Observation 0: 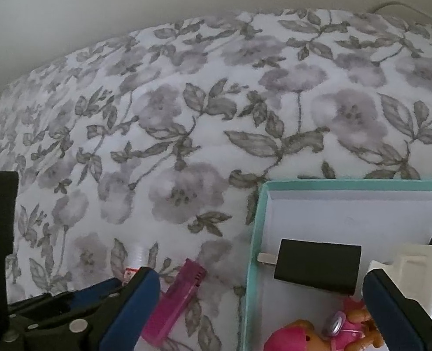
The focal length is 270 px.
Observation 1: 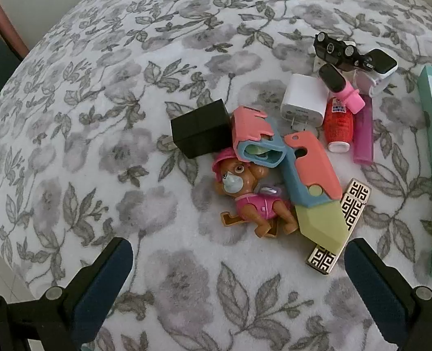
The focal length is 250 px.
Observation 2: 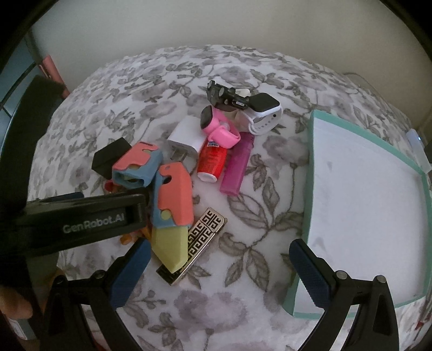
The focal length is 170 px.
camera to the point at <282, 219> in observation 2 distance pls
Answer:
The depth is 15.5 centimeters.
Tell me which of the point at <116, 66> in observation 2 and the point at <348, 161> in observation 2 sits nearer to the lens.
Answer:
That's the point at <348, 161> in observation 2.
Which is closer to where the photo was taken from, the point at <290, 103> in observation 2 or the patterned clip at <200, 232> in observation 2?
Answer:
The patterned clip at <200, 232> in observation 2 is closer.
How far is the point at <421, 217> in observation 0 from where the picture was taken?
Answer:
It's about 16.4 centimeters away.
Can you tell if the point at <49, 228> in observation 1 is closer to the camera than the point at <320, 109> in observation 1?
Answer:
No.
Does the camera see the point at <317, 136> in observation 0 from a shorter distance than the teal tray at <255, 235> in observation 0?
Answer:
No.
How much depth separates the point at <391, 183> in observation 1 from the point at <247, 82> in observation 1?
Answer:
8.0 centimeters behind.
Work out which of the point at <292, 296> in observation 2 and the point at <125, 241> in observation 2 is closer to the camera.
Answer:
It's the point at <292, 296> in observation 2.
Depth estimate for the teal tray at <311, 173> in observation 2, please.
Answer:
14.9 centimeters from the camera.
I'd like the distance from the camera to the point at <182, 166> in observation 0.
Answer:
Depth: 25.6 centimeters.
